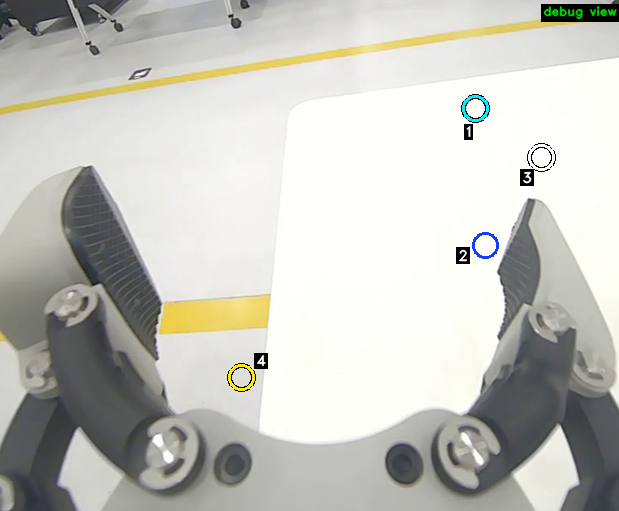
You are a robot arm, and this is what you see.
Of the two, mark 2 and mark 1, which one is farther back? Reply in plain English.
My answer is mark 1.
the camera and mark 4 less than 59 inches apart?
yes
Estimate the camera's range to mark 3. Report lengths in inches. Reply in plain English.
The camera is 15.0 inches from mark 3.
